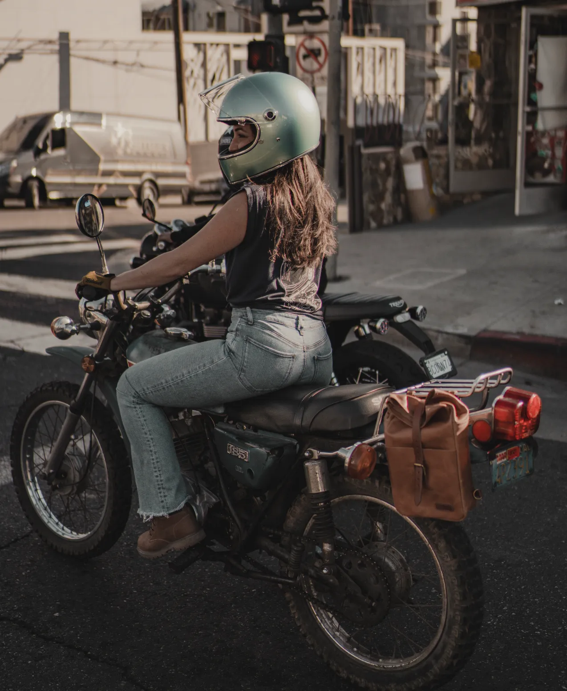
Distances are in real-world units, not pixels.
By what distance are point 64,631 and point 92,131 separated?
19694mm

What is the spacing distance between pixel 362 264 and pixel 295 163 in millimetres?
7617

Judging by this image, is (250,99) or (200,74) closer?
(250,99)

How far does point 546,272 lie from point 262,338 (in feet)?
24.0

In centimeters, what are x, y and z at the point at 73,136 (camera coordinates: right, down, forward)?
(-479, -478, 2150)

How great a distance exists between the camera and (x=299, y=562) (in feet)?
10.3

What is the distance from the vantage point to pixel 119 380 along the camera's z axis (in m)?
3.48

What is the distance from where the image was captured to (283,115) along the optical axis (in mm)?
3215

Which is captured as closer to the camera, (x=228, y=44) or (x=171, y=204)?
(x=171, y=204)

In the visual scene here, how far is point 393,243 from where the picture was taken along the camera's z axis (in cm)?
1220

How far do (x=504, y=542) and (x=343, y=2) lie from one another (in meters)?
6.98

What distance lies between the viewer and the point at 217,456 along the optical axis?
11.3 feet

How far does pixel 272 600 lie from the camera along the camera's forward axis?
3744 millimetres

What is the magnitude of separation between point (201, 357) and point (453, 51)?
12.4 m

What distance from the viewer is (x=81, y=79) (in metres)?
29.6

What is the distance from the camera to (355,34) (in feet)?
145

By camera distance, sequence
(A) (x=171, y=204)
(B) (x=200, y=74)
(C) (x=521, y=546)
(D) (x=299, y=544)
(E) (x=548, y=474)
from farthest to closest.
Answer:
(B) (x=200, y=74)
(A) (x=171, y=204)
(E) (x=548, y=474)
(C) (x=521, y=546)
(D) (x=299, y=544)

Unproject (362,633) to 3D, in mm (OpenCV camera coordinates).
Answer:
(275, 1010, 3301)

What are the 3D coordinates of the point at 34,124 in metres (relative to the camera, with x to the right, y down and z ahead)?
(-5.67, -5.02, 21.41)

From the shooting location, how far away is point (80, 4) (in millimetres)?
29469

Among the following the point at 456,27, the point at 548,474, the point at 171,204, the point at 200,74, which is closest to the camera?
the point at 548,474

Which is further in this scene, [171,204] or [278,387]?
[171,204]

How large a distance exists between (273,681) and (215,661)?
244 mm
